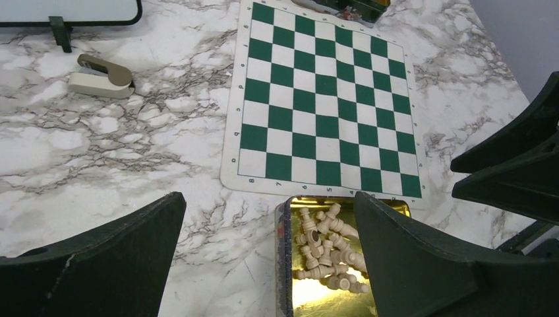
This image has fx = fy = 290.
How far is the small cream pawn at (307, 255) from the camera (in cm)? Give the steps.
Physical size ≈ 2.8 cm
Edge pixels: (303, 246), (313, 267)
Apparent size = √((313 − 303)² + (267 − 246)²) = 23 px
Distance from the camera = focal length × physical size ÷ apparent size = 290 × 2.8 ÷ 23 = 35.3 cm
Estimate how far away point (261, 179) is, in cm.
37.8
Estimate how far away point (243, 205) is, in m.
0.362
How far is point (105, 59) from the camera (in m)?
0.362
